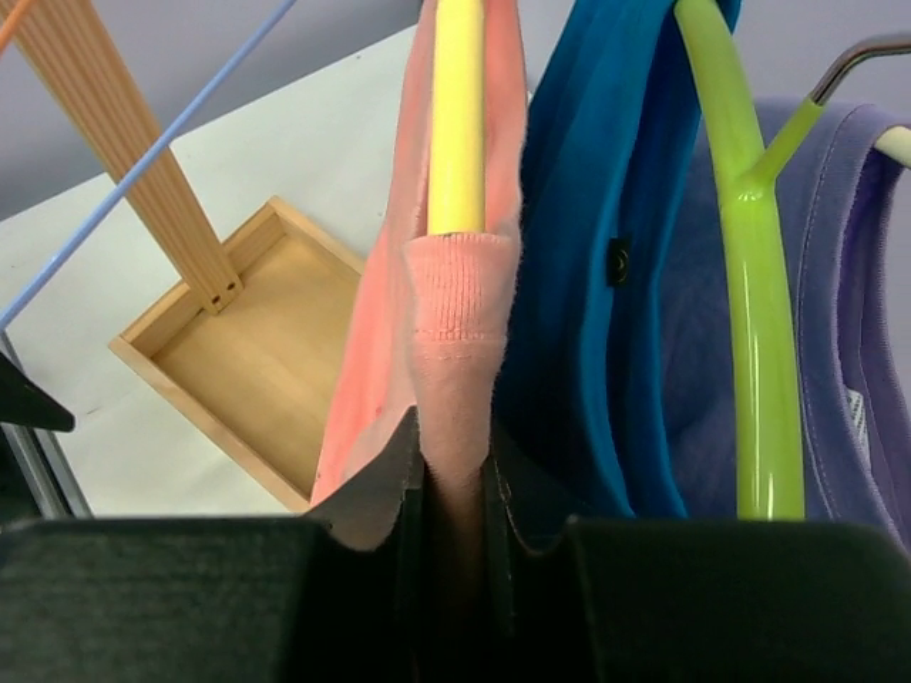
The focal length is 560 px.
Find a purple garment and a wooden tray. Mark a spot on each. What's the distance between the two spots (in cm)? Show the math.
Purple garment: at (836, 185), depth: about 18.4 cm
Wooden tray: at (248, 370), depth: about 60.3 cm
Offset in the image plane: about 36.5 cm
Depth offset = 60.3 - 18.4 = 41.9 cm
Total distance = sqrt(offset in the image plane^2 + depth offset^2) = sqrt(36.5^2 + 41.9^2) = 55.6 cm
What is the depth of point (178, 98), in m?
0.72
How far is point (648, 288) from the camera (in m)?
0.18
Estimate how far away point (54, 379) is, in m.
0.59
